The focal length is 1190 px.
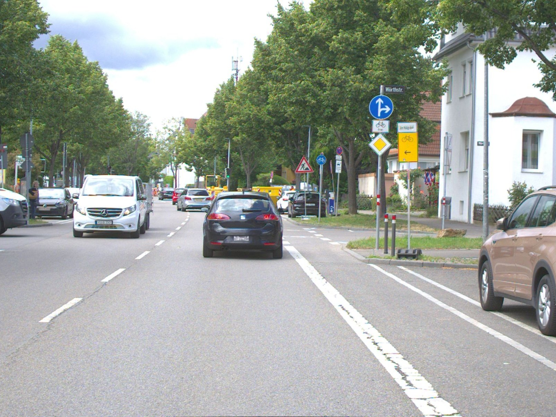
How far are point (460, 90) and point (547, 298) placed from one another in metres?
42.8

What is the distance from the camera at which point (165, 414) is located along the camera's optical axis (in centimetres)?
802

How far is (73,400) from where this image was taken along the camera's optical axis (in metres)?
8.42

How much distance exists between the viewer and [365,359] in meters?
10.7

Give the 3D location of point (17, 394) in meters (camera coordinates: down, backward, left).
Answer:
(1.34, -8.61, 1.89)

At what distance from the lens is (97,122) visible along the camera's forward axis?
7217 centimetres

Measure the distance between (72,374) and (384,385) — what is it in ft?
8.21

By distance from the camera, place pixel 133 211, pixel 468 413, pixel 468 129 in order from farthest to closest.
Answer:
pixel 468 129 > pixel 133 211 > pixel 468 413

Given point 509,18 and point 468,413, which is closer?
point 468,413

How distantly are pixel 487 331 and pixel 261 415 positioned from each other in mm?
5598

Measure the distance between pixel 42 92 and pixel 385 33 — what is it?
1440 cm

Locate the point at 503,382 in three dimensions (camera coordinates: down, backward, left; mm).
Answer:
(1372, -9460, -1786)

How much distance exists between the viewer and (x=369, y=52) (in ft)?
159

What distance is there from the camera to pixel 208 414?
313 inches

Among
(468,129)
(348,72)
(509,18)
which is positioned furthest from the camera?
(468,129)

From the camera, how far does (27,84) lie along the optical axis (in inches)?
1690

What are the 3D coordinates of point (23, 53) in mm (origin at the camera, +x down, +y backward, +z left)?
(-5673, -43743, 9394)

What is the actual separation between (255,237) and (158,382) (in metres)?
15.6

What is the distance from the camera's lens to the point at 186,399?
8.52 meters

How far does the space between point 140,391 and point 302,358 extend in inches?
85.4

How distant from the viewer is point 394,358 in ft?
35.2

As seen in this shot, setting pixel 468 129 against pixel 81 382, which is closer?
pixel 81 382

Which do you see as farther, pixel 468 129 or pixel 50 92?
pixel 468 129
